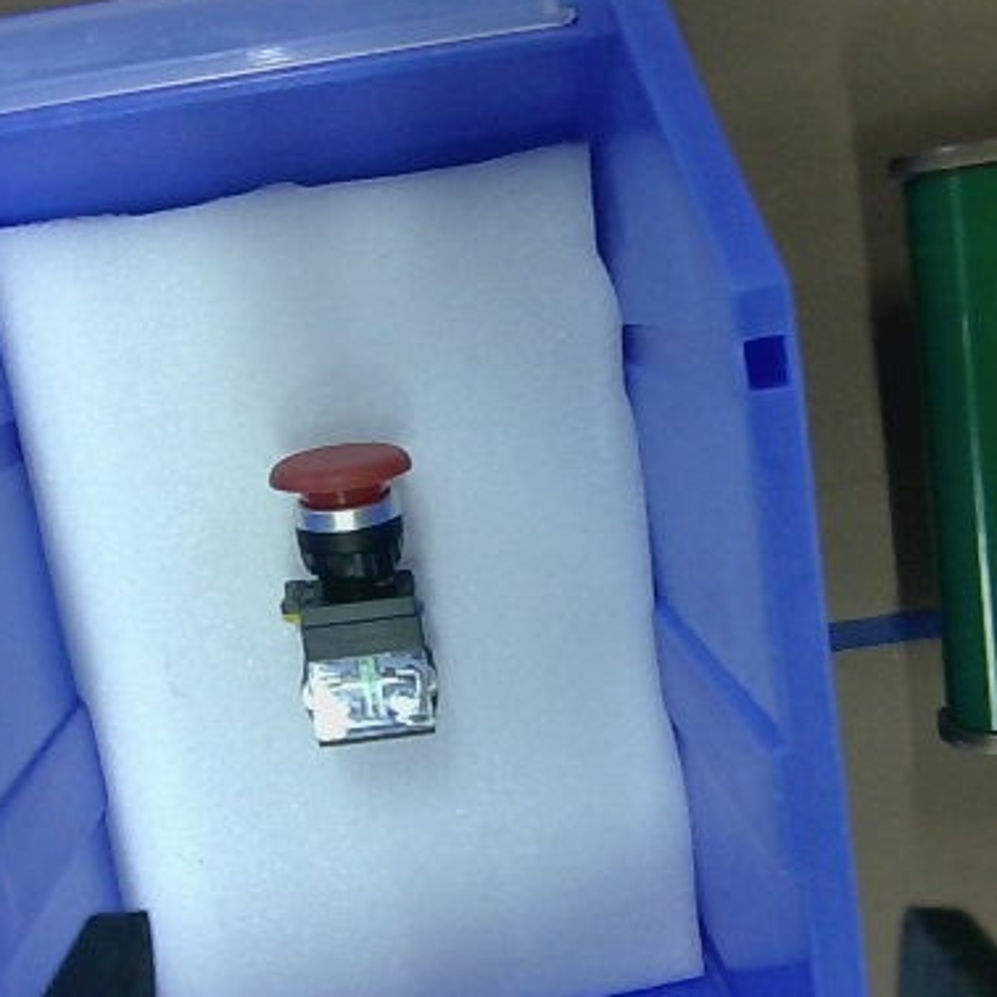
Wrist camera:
- Determine the vertical component, in the gripper camera image, of the red-capped button's offset from the gripper's pointing line.
A. 4.5 centimetres up B. 4.5 centimetres down
- A. 4.5 centimetres up
- How much more must the gripper move forward for its fingers to be level with the red-capped button?
A. 16.1 centimetres B. 8.6 centimetres
- A. 16.1 centimetres
- so is the red-capped button left of the tool tip or what
A. No B. Yes
- B. Yes
